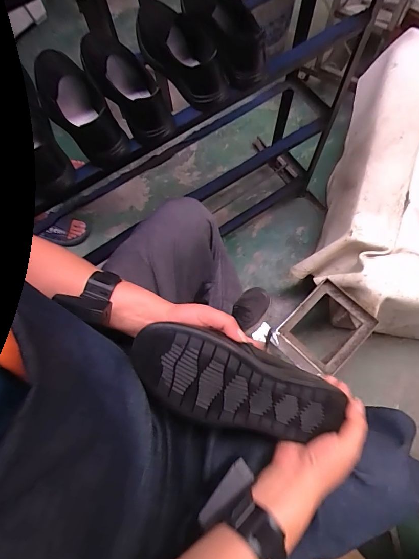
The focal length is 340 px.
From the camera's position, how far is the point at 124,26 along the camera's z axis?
1410 millimetres

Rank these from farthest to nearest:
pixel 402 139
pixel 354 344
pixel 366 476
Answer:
pixel 402 139, pixel 354 344, pixel 366 476

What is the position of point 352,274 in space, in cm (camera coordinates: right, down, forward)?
(39.6, -1.3, 93.5)

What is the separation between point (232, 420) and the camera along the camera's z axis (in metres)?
0.400

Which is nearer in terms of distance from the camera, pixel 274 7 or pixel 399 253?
pixel 399 253

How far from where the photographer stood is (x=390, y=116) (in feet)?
3.467

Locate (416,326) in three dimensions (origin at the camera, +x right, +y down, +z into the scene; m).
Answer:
(0.625, 0.140, 1.019)

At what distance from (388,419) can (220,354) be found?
31.5cm

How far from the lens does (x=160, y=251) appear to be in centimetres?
50.3

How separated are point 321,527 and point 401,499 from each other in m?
0.107

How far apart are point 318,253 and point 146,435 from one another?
0.788 m

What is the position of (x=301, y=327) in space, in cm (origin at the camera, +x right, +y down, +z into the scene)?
(33.1, 17.2, 122.5)

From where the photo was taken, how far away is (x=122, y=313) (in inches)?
17.18

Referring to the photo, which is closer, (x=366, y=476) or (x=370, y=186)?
(x=366, y=476)

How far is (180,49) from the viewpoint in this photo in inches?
26.93

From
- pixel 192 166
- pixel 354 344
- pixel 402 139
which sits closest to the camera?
pixel 354 344

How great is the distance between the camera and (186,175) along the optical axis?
1376mm

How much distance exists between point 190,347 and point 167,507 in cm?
20.5

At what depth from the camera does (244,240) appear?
51.15 inches

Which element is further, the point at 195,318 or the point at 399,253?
the point at 399,253

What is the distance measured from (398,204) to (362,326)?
35.7 cm

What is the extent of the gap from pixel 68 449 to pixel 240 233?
1132mm

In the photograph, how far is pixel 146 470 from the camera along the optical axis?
364 mm
